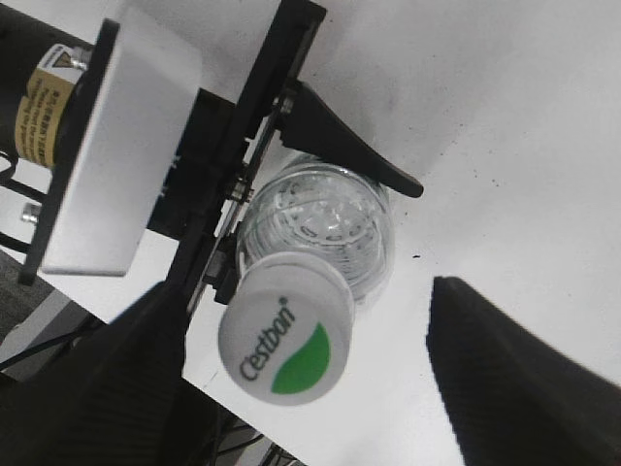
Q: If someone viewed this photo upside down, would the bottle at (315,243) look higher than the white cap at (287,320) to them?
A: No
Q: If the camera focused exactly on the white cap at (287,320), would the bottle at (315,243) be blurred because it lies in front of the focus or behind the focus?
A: Behind the focus
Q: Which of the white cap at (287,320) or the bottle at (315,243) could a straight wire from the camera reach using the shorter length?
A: The white cap
